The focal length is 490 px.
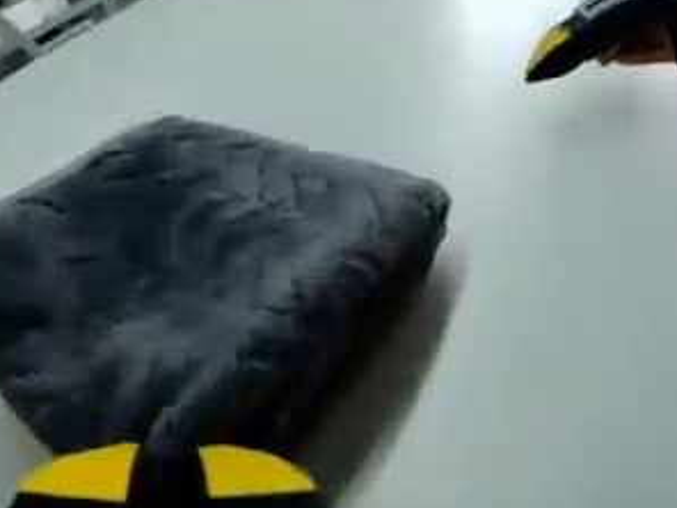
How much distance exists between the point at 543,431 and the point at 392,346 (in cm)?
7.9

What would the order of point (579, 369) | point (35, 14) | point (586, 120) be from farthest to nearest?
point (35, 14) → point (586, 120) → point (579, 369)

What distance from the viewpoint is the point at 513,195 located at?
27.4cm

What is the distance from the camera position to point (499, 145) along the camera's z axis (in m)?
0.313

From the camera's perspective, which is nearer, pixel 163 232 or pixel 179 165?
pixel 163 232

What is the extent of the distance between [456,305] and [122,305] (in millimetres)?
148

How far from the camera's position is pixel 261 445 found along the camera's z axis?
5.99 inches

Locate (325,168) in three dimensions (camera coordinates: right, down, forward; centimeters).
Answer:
(-0.5, -3.8, 21.3)

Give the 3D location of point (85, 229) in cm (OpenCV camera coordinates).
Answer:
(-10.8, -1.0, 18.5)

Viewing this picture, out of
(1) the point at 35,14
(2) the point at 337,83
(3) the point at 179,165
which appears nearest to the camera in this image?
(3) the point at 179,165

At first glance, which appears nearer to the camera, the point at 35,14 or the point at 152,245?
the point at 152,245

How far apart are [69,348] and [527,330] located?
191 mm

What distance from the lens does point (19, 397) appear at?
141 millimetres

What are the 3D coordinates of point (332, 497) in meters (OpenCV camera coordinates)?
(0.003, 0.090, 0.163)

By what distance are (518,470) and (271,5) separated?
0.752 m

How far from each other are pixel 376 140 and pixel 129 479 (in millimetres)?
292

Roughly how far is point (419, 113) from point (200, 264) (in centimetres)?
24.3

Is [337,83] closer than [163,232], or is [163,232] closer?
[163,232]

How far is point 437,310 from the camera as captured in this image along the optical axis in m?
0.223

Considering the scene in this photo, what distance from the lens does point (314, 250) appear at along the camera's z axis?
17.4 cm

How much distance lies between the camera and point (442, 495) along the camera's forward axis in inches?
6.24

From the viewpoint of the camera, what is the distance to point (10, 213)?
173mm

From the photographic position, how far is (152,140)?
22.5 centimetres
